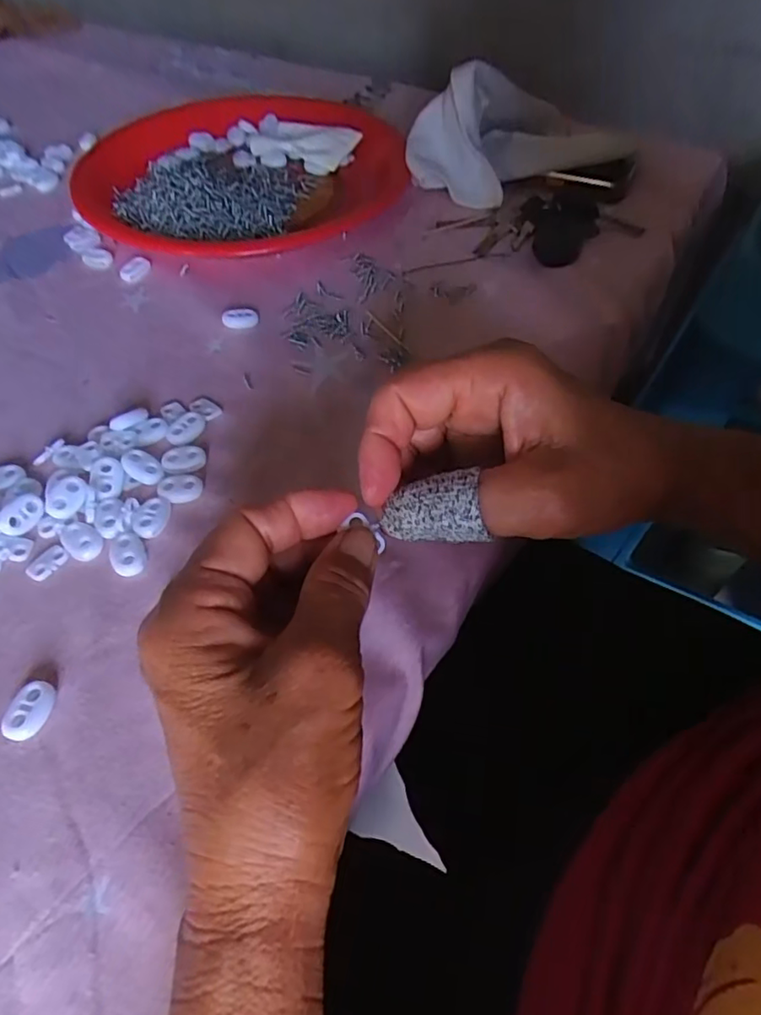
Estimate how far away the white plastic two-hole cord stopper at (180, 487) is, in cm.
29.7
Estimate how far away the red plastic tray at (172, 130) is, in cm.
47.8
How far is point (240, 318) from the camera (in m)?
0.37
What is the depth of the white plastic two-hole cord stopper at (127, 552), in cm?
27.4
